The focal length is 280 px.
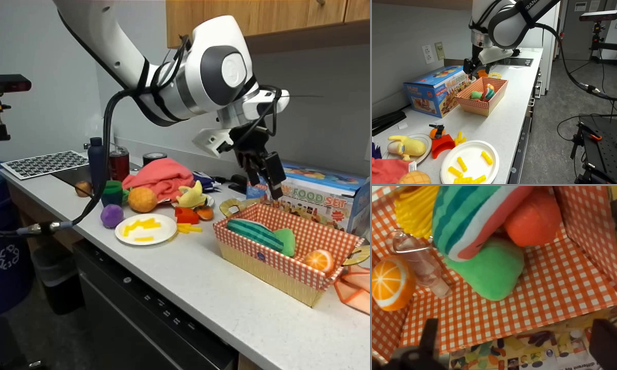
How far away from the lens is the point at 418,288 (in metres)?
0.36

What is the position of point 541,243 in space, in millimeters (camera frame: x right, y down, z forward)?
(43, -32, 275)

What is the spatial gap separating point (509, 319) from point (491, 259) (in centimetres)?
6.3

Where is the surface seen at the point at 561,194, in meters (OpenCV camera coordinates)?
(0.061, -0.078, 0.278)

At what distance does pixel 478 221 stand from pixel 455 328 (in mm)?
155

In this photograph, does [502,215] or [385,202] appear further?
[385,202]

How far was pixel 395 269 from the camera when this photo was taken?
289 mm

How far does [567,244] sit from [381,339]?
23.4 cm

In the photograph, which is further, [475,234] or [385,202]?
[385,202]

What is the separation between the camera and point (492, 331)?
28.4 cm

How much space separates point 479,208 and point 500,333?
0.14 m

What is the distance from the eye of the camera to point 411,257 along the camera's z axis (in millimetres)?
318

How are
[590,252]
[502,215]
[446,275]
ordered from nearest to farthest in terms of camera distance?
[502,215], [590,252], [446,275]

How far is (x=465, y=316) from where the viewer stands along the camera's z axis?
1.020 feet

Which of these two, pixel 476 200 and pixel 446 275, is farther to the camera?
pixel 446 275

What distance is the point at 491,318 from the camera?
0.30 m

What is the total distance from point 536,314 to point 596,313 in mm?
77

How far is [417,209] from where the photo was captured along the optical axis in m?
0.27

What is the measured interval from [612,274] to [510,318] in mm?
100

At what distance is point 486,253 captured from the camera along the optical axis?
27.2 centimetres

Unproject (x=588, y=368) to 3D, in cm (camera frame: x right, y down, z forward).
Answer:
(8.8, 8.5, 27.3)

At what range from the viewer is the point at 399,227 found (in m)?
0.31

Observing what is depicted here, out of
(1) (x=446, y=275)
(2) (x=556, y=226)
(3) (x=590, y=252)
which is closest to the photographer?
(2) (x=556, y=226)
